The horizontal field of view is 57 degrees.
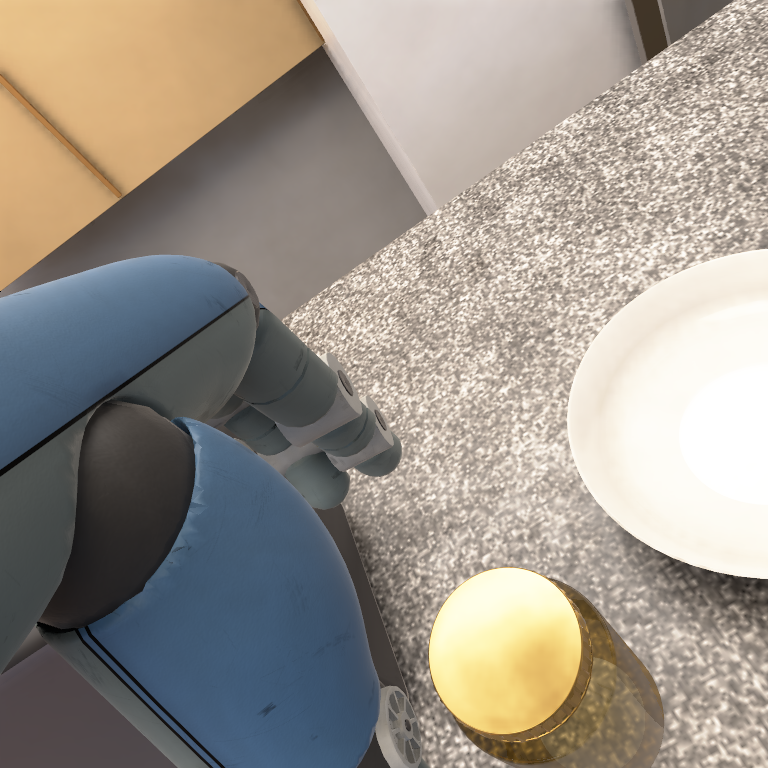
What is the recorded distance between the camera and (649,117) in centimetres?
77.3

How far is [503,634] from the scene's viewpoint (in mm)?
366

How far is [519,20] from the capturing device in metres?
1.14

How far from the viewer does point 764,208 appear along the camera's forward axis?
2.070ft

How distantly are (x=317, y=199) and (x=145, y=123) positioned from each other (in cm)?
67.3

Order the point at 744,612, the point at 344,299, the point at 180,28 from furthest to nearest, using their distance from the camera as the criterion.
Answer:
the point at 180,28
the point at 344,299
the point at 744,612

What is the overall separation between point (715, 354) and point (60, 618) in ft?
1.82

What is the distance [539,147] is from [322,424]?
68.6cm

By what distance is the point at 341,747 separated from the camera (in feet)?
0.43

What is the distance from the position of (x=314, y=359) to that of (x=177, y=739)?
5.33 inches

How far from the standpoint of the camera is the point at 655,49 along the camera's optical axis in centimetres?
120.1

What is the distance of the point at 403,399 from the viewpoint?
719mm

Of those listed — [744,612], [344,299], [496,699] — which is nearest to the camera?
[496,699]

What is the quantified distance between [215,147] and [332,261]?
0.48m

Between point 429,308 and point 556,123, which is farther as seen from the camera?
point 556,123

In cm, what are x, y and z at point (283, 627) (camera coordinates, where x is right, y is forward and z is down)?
(-1.7, 11.9, 4.1)

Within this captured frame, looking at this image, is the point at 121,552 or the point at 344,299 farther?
the point at 344,299

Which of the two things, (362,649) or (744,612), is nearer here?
(362,649)

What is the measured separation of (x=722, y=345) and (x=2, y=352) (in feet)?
1.85

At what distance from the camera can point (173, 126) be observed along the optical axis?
134.9cm

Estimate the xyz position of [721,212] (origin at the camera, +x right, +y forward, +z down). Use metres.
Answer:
(0.314, 0.652, -0.159)

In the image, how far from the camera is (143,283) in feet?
0.49

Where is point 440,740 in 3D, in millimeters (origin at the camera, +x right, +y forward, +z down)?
(41, 511, 260)
